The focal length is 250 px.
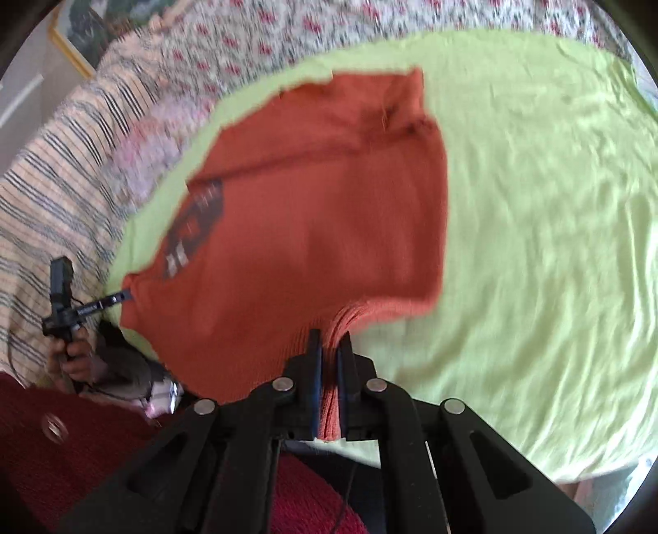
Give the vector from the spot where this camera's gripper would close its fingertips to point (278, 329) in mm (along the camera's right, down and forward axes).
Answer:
(-44, 14, 89)

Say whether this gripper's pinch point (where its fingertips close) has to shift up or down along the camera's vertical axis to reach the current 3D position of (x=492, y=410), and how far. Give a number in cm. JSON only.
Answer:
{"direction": "down", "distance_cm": 5.2}

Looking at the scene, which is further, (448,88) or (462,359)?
(448,88)

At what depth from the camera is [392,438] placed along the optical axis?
0.186 feet

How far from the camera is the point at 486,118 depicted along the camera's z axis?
0.224 meters

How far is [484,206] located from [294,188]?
0.234 m

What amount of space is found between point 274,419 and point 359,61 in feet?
1.980

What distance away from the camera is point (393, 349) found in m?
0.165

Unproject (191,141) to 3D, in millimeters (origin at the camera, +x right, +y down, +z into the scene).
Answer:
(-431, -414, 651)

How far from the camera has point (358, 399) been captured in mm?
78

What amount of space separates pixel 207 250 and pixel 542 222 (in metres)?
0.401

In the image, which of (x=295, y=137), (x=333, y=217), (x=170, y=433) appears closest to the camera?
(x=170, y=433)

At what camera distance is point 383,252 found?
0.213 metres

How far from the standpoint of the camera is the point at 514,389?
11.8 cm

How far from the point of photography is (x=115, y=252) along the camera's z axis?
57.0cm

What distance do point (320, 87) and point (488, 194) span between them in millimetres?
426

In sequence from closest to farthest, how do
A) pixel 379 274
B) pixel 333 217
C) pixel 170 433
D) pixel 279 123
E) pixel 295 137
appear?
1. pixel 170 433
2. pixel 379 274
3. pixel 333 217
4. pixel 295 137
5. pixel 279 123

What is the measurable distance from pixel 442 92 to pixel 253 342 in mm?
415

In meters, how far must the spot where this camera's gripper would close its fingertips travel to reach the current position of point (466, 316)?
0.099

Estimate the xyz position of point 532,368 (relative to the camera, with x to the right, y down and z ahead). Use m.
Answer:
(0.135, 0.063, 0.117)

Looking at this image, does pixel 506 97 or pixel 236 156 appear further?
pixel 236 156

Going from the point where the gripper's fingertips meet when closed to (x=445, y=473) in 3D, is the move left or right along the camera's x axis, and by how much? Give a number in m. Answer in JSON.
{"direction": "right", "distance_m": 0.035}

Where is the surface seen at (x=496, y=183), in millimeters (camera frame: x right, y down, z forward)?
(158, -82, 188)

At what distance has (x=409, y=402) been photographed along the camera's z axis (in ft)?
0.232

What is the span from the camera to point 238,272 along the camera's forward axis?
28.8cm

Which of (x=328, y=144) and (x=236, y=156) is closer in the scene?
(x=328, y=144)

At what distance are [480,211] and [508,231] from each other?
0.100 ft
